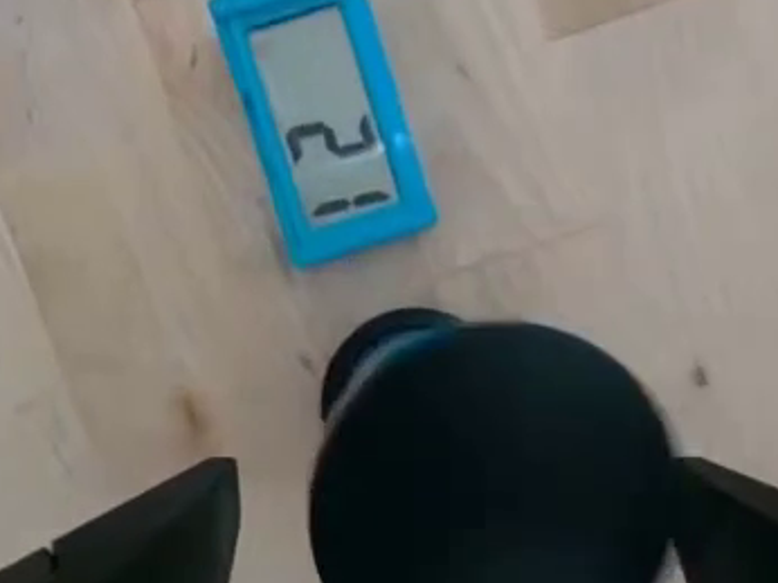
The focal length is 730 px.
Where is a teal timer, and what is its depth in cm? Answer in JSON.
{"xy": [324, 106], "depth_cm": 16.8}
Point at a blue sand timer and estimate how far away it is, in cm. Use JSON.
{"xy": [489, 496], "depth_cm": 9.0}
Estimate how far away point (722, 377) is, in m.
0.194
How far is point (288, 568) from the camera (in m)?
0.189
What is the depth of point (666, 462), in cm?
9.2
